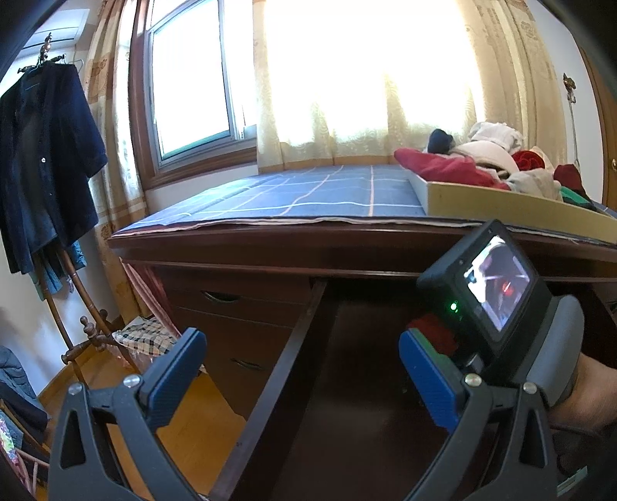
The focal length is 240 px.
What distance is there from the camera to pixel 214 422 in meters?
0.663

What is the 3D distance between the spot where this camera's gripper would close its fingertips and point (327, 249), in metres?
0.096

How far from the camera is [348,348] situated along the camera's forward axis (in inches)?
10.16

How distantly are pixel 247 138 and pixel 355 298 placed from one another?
2.649 feet

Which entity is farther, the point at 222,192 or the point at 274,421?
the point at 222,192

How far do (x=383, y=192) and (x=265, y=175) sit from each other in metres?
0.480

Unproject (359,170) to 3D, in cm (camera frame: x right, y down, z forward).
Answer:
(14.5, -23.4, 54.6)

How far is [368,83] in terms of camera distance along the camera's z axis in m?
0.530

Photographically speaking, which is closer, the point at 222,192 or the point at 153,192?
the point at 222,192

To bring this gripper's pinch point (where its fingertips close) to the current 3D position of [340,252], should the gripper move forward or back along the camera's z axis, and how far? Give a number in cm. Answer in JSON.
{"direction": "forward", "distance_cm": 7.8}

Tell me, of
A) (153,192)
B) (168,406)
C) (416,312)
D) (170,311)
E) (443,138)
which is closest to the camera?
(168,406)

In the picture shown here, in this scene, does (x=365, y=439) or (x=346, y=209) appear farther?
(x=346, y=209)

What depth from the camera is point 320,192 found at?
31.6 cm

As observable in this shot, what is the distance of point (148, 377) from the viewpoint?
0.068m

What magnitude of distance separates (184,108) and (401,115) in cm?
99.0

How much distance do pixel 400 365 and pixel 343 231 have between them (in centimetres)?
15.7

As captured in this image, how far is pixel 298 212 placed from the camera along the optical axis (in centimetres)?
23.4

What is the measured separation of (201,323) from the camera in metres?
0.404

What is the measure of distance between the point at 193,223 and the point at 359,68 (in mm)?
664

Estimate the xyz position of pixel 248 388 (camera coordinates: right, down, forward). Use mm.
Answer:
(-121, 286, 478)

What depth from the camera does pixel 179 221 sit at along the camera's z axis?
0.867 feet

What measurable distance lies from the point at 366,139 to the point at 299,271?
0.593 metres

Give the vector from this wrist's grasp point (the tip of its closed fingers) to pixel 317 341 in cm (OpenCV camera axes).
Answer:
(1.5, 4.1, 8.9)

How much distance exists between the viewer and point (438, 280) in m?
0.111

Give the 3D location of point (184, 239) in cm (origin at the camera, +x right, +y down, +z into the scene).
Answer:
(-13.9, -2.8, 25.4)

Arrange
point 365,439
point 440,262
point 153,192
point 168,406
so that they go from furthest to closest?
point 153,192
point 365,439
point 440,262
point 168,406

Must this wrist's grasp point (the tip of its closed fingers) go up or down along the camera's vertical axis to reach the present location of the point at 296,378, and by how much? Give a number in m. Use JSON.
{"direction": "down", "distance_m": 0.051}
